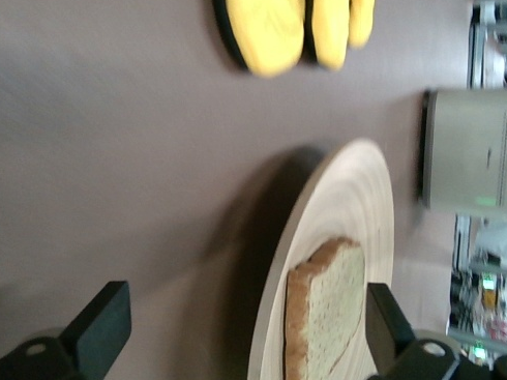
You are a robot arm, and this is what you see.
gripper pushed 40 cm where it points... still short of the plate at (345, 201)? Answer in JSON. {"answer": false}
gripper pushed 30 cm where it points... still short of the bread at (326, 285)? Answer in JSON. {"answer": false}
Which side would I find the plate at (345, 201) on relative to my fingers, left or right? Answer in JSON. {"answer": "right"}
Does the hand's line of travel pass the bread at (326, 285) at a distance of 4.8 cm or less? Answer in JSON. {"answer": false}
